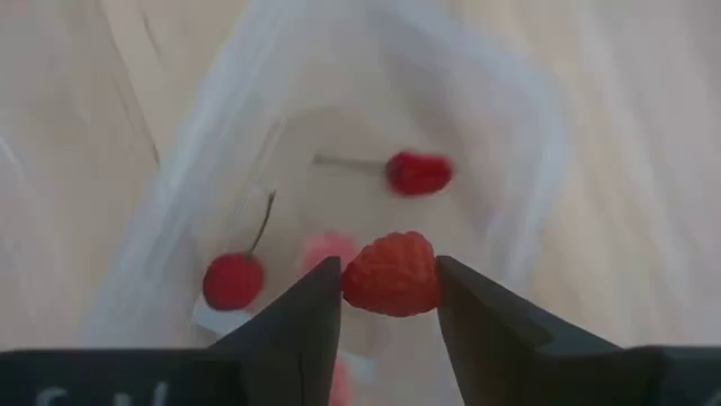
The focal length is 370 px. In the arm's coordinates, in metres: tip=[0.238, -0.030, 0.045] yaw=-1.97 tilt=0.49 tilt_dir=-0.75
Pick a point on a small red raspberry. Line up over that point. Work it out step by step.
Small red raspberry: pixel (391, 272)
Spot straight below the gripper: (392, 267)
Error right in the image ≈ -0.004 m
Error up in the image ≈ -0.001 m
Image right, in the arm's axes = (cos(yaw), sin(yaw)) = (cos(-1.97), sin(-1.97)) = (-0.389, -0.921)
Image up, in the arm's axes = (-sin(yaw), cos(yaw)) = (0.921, -0.389)
Move = error right * image right + error up * image up = -0.004 * (-0.389, -0.921) + (-0.001) * (0.921, -0.389) = (0.001, 0.004) m
Target = tip + move = (0.238, -0.030) + (0.001, 0.004) = (0.239, -0.026) m
Distance to move = sqrt(0.001^2 + 0.004^2) = 0.004 m
Lined up already (within 0.02 m)? 0.004 < 0.02, so yes
